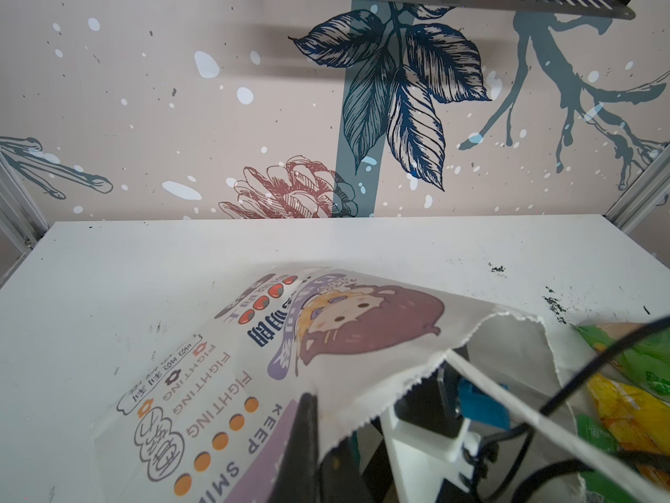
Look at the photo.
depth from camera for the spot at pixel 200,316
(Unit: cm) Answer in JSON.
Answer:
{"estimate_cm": 38.1}
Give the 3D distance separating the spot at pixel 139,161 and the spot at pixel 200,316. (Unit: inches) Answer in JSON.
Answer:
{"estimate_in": 10.7}
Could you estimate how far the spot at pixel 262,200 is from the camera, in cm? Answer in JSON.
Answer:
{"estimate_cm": 53.1}
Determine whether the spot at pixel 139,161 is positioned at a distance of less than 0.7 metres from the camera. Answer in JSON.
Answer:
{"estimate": true}
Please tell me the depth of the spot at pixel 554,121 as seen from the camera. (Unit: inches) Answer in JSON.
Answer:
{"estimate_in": 20.9}
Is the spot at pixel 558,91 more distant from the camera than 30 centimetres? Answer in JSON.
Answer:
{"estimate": true}
